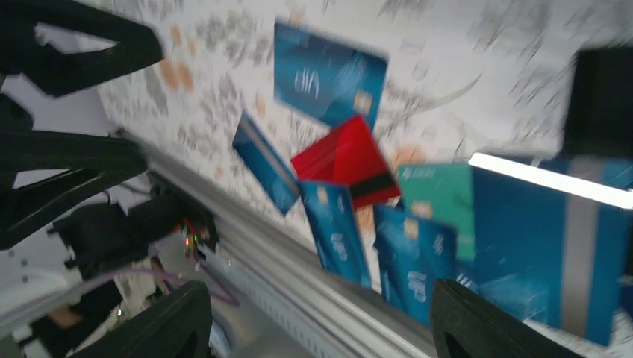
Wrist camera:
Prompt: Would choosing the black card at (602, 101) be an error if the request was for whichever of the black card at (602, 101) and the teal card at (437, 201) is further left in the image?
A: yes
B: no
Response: A

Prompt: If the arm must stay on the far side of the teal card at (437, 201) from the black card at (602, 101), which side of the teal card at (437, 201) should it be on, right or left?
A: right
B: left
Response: B

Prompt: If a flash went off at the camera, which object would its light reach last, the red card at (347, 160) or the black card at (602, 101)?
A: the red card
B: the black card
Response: A

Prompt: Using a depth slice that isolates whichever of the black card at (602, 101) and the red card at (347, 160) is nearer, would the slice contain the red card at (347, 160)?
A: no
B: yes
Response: A

